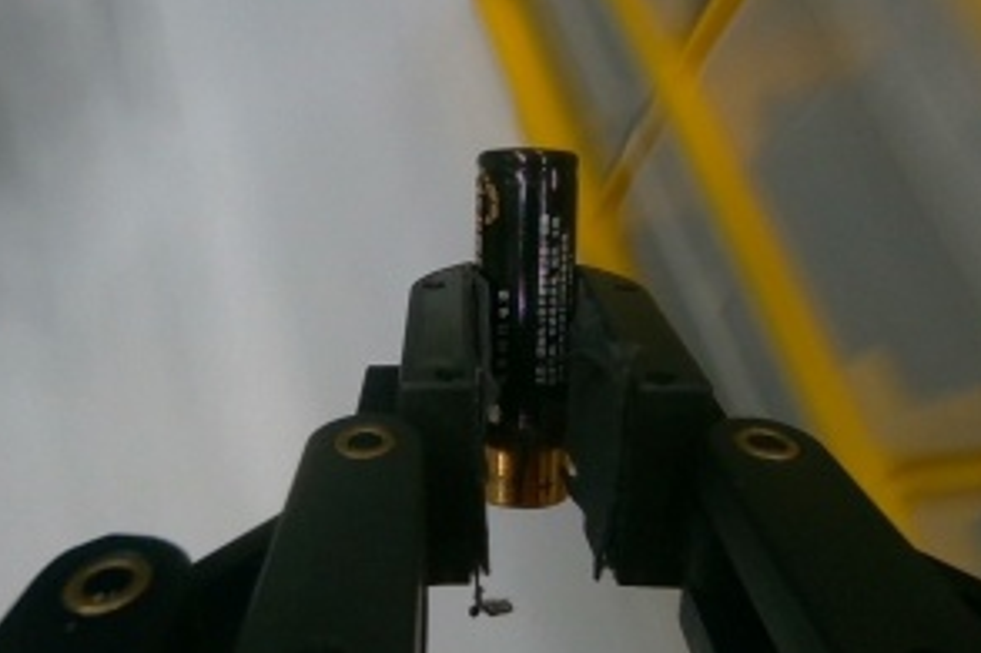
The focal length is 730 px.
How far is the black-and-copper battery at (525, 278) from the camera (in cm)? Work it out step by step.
True size ~ 5.0 cm
Opposite edges: (525, 149), (525, 507)
Apparent size = 507 - 149 = 358 px
Depth = focal length * true size / apparent size = 730 * 5.0 / 358 = 10.2 cm
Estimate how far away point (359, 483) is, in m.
0.066
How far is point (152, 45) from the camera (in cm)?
34.2
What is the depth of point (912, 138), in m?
0.134
